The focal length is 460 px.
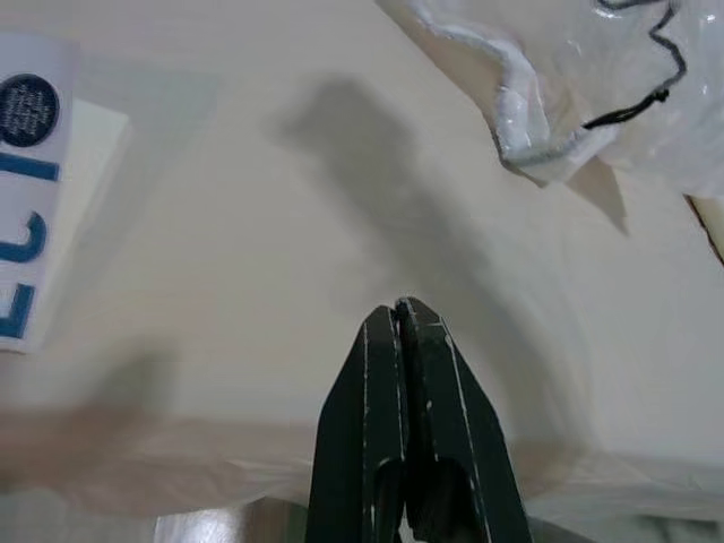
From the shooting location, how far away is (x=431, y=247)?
33.3cm

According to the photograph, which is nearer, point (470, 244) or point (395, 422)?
point (395, 422)

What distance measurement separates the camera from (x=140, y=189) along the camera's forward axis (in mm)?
253

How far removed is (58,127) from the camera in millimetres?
235

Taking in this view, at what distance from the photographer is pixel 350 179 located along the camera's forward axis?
33.0 centimetres

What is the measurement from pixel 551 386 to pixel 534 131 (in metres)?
0.251

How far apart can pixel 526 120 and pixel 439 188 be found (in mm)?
148

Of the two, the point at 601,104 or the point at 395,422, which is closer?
the point at 395,422

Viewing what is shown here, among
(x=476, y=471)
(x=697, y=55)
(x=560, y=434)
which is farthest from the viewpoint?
(x=697, y=55)

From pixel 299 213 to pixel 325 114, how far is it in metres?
0.100

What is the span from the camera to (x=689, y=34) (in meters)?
0.388

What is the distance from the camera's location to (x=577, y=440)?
1.042 feet

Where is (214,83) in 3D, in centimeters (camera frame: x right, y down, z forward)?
(-10.4, -13.1, 31.9)

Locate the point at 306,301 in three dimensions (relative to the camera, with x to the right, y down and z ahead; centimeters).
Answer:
(-3.3, 1.8, 26.7)

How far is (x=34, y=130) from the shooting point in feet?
0.755

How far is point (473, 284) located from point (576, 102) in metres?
0.231

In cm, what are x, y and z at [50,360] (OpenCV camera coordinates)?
(-14.9, 4.3, 21.6)

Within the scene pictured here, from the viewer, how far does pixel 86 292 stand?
8.80 inches

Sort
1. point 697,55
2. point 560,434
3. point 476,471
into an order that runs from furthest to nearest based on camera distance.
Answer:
1. point 697,55
2. point 560,434
3. point 476,471

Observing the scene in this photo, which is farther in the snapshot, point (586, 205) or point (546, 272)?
point (586, 205)

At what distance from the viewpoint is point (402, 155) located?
367 millimetres

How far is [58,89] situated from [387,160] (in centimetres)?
21.4

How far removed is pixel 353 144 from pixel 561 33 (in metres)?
0.242
